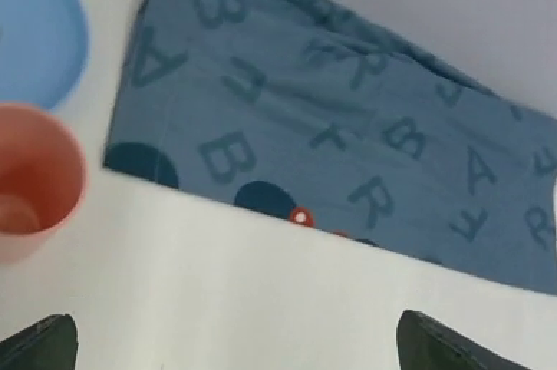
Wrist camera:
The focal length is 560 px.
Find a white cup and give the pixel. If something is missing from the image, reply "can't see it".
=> can't see it
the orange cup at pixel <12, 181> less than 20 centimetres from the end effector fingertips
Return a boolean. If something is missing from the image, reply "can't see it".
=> false
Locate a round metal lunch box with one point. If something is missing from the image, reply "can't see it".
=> can't see it
